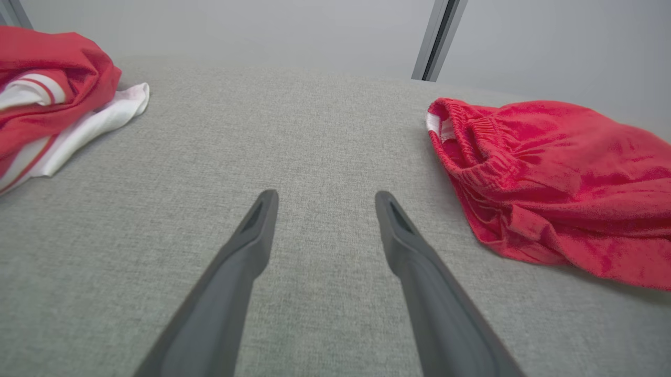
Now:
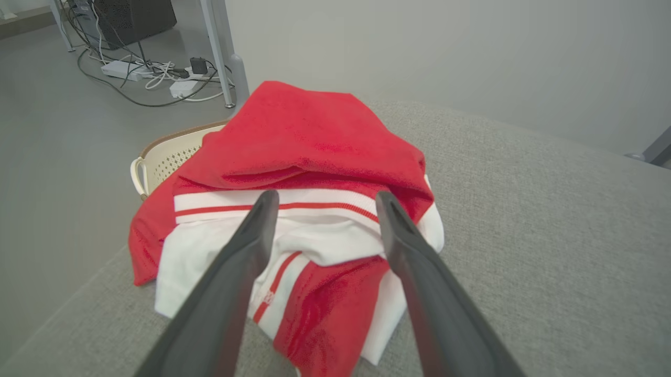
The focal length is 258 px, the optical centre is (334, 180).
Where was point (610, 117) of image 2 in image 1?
[373, 55]
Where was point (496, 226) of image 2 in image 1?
[198, 101]
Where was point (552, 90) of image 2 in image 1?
[328, 42]
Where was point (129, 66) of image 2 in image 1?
out of view
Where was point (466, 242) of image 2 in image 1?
[167, 111]
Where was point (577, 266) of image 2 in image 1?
[248, 110]
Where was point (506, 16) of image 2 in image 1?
out of view
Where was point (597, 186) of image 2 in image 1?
[298, 75]
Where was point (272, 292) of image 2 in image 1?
out of view
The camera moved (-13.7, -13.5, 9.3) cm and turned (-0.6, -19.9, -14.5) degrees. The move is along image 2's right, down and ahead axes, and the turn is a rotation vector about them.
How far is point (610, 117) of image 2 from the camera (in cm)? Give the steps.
Same point in image 1: (373, 55)
Lens distortion: too large to triangulate
Depth by eye ≈ 44.9 cm
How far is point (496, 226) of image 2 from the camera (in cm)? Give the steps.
Same point in image 1: (198, 101)
Lens distortion: small
With the camera's turn undone = (198, 101) rotated by (0.6, 19.9, 14.5) degrees = (318, 88)
Disparity in x = 318 - 496 = -178 px
Pixels from centre = 318 - 334 = -16 px
Depth = (focal length × move right - pixels from centre × move ahead) / disparity = (258 × (-13.7) - (-16) × 9.3) / (-178) = (-3534.6 - (-148.8)) / (-178) = -3385.8 / (-178) = 19.0 cm
